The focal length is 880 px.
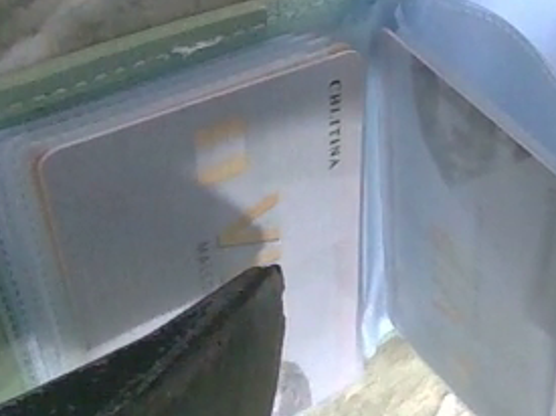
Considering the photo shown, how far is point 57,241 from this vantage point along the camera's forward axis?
137mm

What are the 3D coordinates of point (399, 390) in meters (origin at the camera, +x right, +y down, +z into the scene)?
(0.035, 0.051, 0.245)

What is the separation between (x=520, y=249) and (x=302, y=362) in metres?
0.066

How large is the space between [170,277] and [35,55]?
4.3 centimetres

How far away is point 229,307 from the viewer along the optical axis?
12.6cm

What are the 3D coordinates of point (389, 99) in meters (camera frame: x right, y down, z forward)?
(0.020, -0.019, 0.156)

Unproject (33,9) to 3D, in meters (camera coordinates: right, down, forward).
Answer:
(-0.031, -0.027, 0.124)

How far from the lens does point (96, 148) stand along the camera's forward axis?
0.131m

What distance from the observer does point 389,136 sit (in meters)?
0.161

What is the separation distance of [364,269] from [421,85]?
52 millimetres

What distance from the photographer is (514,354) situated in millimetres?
156

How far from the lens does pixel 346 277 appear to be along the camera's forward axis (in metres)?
0.180

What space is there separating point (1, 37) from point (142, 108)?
2.0 cm

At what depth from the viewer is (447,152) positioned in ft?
0.480

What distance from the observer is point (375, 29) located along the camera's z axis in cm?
15.2

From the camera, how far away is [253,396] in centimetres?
13.2

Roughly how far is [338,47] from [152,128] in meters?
0.034

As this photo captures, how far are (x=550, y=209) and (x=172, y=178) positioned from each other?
0.058 metres
